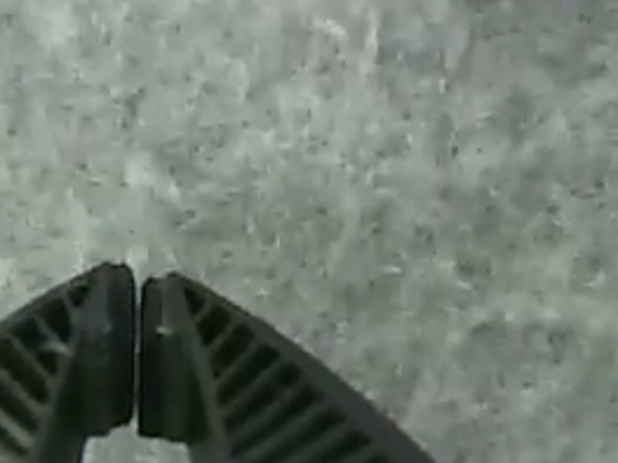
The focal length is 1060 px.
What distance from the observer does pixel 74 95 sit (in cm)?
13.4

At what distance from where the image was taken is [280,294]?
0.443 feet

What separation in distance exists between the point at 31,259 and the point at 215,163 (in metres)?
0.026

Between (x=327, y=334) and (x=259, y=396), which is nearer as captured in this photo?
(x=259, y=396)

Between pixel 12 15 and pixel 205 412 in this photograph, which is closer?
pixel 205 412

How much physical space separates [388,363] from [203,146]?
0.036 metres

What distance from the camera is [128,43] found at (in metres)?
0.134

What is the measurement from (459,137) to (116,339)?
5.1 centimetres

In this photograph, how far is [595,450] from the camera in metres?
0.137

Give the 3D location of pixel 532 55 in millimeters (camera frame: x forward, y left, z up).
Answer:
(136, -28, 23)

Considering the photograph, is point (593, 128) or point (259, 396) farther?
point (593, 128)

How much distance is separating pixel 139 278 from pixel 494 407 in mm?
47

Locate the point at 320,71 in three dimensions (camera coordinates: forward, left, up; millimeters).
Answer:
(135, -2, 20)

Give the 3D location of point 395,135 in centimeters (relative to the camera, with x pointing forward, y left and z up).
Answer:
(13.6, -1.1, 1.2)

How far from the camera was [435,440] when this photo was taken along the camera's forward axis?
136 millimetres

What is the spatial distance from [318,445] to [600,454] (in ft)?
0.167

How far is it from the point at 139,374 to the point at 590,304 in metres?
0.057

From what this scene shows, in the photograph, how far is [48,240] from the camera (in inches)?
5.27

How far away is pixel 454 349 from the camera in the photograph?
136 millimetres

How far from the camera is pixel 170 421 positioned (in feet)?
0.385

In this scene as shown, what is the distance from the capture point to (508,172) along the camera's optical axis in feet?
0.447
